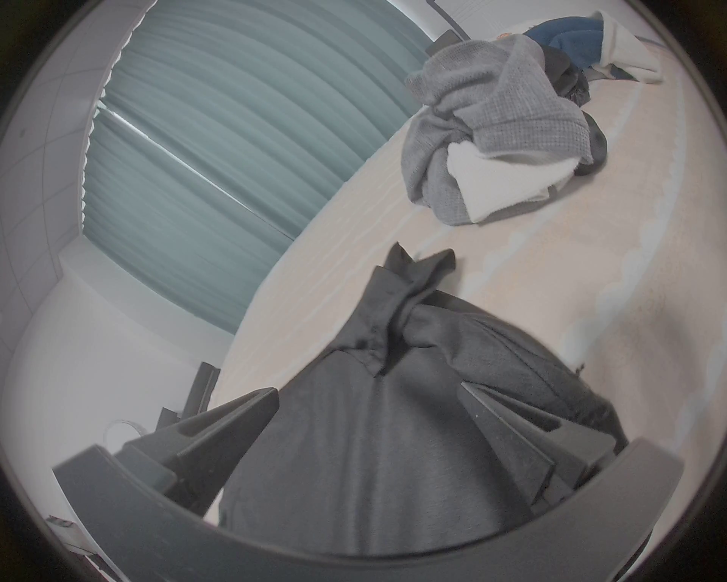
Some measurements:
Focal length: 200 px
So how far away from us is the surface at [322, 173] in this picture?
Answer:
117.7 cm
Distance of the surface at [338, 446] relative to the surface at [192, 269]?
Answer:
217.1 cm
What's the range from the camera to the surface at [338, 446]?
Answer:
13.3 cm
